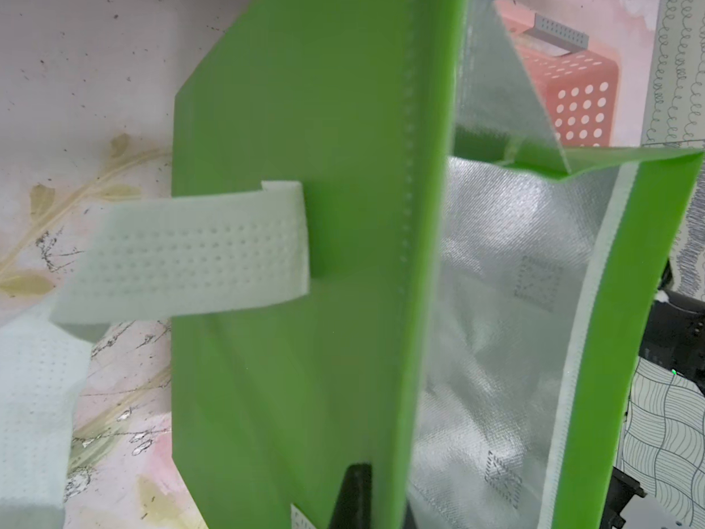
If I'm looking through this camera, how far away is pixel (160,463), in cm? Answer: 31.7 cm
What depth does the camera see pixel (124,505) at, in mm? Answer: 310 mm
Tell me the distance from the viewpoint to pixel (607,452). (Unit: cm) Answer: 21.0 cm
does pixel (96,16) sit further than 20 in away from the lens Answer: no
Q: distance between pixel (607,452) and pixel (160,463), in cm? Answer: 32.5 cm
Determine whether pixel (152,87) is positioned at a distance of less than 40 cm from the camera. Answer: yes
